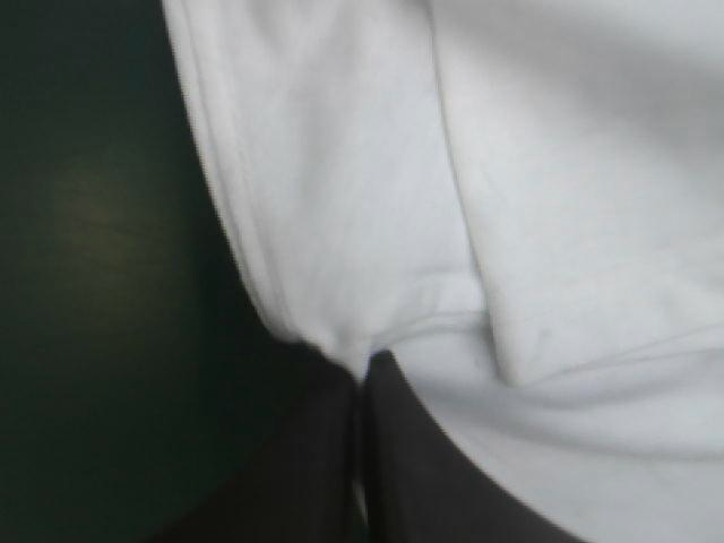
Checking the spot at (338, 395) against the spot at (618, 496), the farther from the camera turns out to be the spot at (618, 496).
The z-distance from the camera to the spot at (408, 282) is 145 millimeters.
distance from the spot at (338, 395) to the spot at (55, 410) is roughly 101 millimeters
Straight-line distance, the spot at (408, 282) to the spot at (586, 181): 56 millimeters.
Measured point to point, the spot at (490, 60) and the spot at (618, 496) are 128 millimeters apart.
